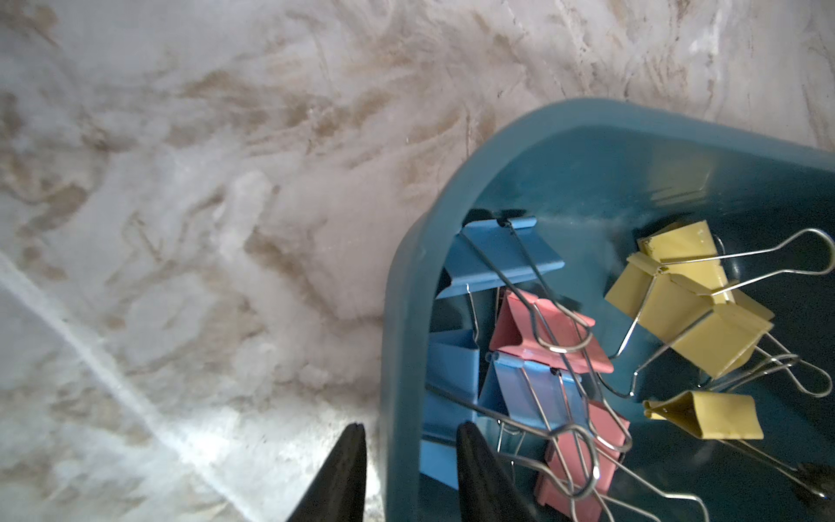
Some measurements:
If the end effector should aim straight at the pink binder clip at <514, 339>, what in-plane move is needed?
Answer:
Right 1.5 in, up 0.5 in.
The yellow clip at <714, 416> - right of the hand or not?
Answer:
Yes.
What forward advance puts the fingertips level with the pink binder clip at <514, 339>?
Answer:
1.1 in.
